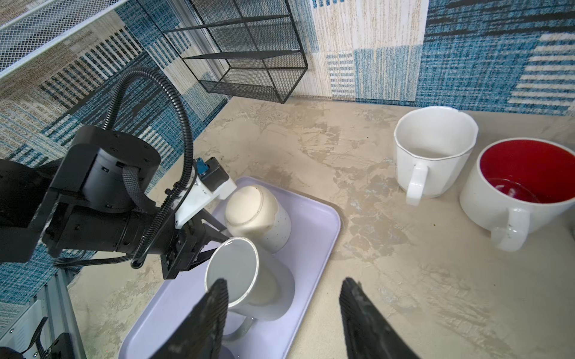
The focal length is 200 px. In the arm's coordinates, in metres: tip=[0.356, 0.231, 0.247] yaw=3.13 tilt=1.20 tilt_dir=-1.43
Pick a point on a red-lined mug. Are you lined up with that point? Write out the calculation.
Red-lined mug: at (523, 186)
Going straight down, the gripper lands at: (346, 335)
Offset right in the image ≈ 0.259 m
Offset up in the image ≈ 0.139 m
Image right, in the arm's axes = (cos(yaw), sin(yaw)) = (cos(3.13), sin(3.13)) = (-1.000, 0.012)
Image up, in the arm's axes = (-sin(yaw), cos(yaw)) = (-0.012, -1.000)
Move = offset right × image right + offset up × image up = 0.259 × (-1.000, 0.012) + 0.139 × (-0.012, -1.000) = (-0.261, -0.136) m
Goal = tip + move = (0.356, 0.231) + (-0.261, -0.136) = (0.095, 0.095) m
Length of the move = √((-0.261)² + (-0.136)²) = 0.294 m
Lined up (within 0.02 m)? 0.294 ≥ 0.02, so no
